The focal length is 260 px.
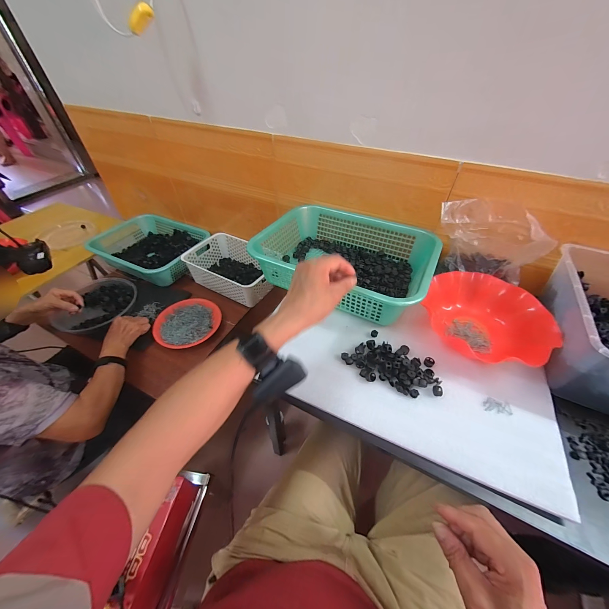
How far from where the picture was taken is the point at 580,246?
1.694 ft

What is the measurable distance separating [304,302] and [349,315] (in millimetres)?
226

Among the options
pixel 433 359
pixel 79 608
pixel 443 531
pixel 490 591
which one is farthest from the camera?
pixel 433 359

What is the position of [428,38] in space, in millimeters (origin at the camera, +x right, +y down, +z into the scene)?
(230, -493, 482)

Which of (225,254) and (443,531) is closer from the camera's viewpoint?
(443,531)

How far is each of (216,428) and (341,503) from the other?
314mm

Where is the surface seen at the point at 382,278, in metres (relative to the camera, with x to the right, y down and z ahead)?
(0.184, -0.060, 0.615)

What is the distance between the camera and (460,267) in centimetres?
57.4

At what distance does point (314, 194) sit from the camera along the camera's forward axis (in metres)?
0.744

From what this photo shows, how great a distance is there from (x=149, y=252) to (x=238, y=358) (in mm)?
952

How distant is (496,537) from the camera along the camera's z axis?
0.262 m

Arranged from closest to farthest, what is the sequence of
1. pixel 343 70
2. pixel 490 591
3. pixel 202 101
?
pixel 490 591
pixel 343 70
pixel 202 101

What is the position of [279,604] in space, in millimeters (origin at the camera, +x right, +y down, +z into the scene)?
(-26, 315, 272)

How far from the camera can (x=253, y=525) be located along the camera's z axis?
440mm

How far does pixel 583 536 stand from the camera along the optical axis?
0.327 meters

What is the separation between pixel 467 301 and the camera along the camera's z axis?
571 millimetres

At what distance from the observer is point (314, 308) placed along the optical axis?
1.134ft

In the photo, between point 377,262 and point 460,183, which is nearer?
point 460,183

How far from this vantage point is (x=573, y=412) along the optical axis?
429mm

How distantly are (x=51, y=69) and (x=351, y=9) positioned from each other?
1189mm

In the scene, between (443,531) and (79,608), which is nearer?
(79,608)

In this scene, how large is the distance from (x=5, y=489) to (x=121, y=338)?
1.288 ft

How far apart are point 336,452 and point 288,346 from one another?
0.798ft
